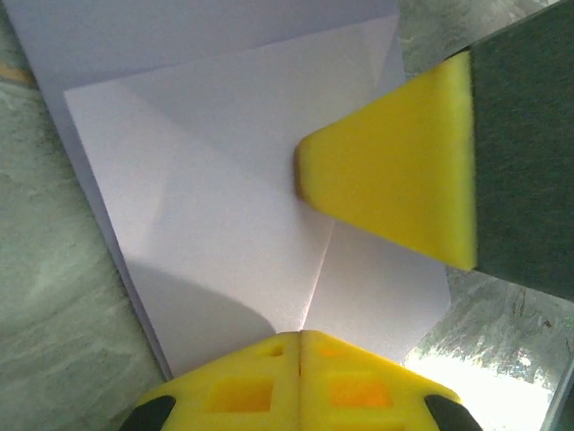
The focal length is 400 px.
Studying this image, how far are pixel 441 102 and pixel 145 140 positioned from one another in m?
0.051

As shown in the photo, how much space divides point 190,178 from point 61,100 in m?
0.026

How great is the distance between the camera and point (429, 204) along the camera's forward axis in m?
0.066

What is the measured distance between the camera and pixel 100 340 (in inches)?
2.75

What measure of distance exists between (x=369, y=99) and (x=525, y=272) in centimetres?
6.6

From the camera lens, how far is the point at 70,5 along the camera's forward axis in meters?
0.064

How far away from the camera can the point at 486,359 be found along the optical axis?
0.551 ft

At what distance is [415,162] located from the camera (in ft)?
0.221

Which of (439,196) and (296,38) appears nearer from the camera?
(439,196)

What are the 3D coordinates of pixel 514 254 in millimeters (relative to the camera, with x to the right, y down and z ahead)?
(36, 6, 63)

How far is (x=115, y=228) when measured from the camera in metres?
0.070

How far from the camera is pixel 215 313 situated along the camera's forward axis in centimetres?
8.4

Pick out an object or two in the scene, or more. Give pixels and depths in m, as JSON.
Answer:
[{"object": "paper", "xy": [216, 163], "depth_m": 0.082}]

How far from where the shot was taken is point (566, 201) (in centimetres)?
6.0

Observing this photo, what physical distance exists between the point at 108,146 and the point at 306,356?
5.2cm

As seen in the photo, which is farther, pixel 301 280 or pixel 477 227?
pixel 301 280

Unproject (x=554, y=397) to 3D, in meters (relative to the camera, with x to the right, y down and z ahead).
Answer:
(0.152, 0.104, 0.226)
